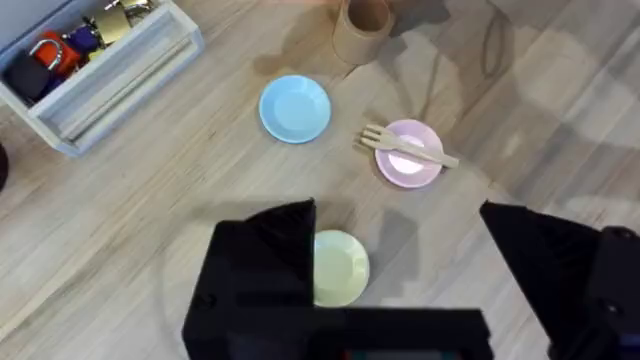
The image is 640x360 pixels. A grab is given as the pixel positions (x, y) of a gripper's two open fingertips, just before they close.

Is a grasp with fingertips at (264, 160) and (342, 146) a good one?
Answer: No

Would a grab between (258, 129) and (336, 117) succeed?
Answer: Yes

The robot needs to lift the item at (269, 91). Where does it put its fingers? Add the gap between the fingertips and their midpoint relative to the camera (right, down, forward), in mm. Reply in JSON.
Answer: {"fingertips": [[255, 105], [334, 117]], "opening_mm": 90, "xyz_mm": [-25, -82, 413]}

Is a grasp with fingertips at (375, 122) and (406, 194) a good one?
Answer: Yes

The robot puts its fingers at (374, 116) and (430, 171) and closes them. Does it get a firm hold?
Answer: No

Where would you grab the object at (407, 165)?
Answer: [[385, 122], [431, 185]]

